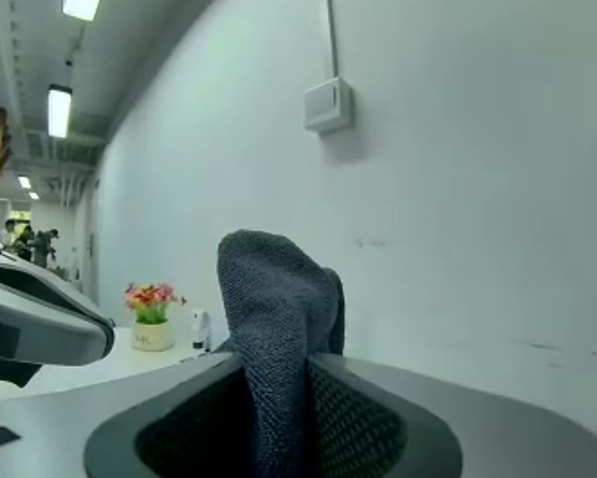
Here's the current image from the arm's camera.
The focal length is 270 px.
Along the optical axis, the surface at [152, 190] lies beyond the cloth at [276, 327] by 123.4 cm.
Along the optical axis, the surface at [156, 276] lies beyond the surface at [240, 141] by 49.2 cm.
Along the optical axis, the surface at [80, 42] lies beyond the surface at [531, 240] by 125.0 cm.
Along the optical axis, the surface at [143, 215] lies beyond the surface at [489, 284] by 110.8 cm.
